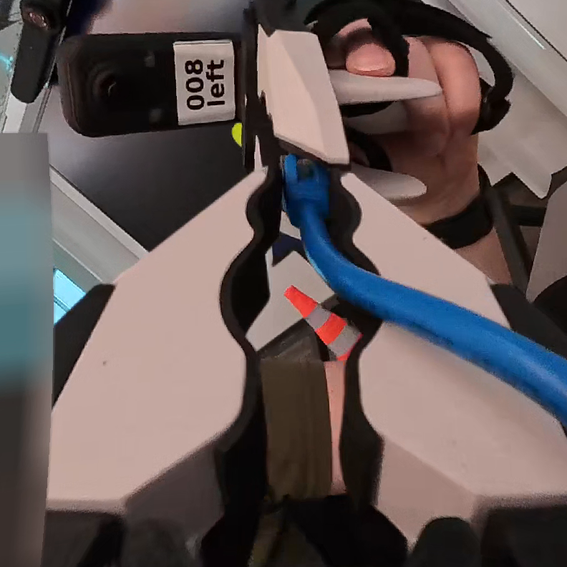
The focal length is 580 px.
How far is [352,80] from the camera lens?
17.6 cm

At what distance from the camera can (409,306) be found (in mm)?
88

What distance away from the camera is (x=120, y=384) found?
81 millimetres

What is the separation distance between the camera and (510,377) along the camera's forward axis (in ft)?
0.240

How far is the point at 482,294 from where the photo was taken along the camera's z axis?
0.305ft
